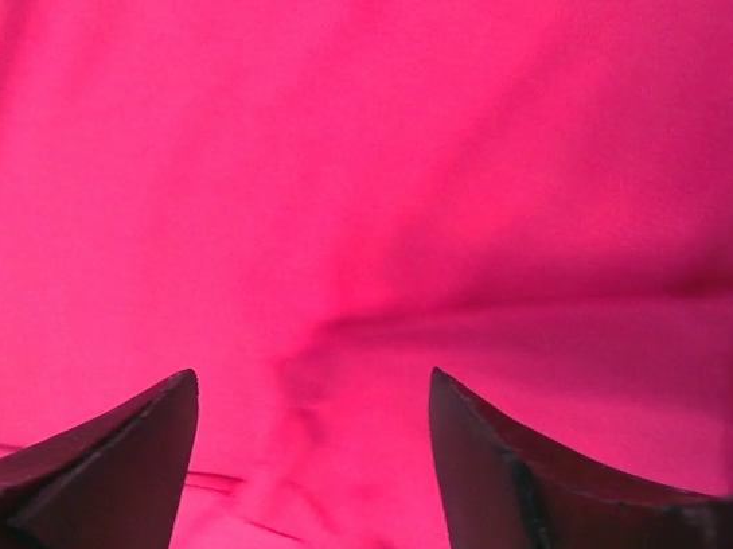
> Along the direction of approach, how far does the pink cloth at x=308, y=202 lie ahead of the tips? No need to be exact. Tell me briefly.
Close to 74 mm.
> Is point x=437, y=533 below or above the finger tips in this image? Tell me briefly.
In the image, point x=437, y=533 is below the finger tips.
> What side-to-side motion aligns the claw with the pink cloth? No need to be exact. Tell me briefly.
Approximately 3 mm to the left.
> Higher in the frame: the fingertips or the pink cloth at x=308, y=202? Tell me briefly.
In the frame, the pink cloth at x=308, y=202 appears higher than the fingertips.
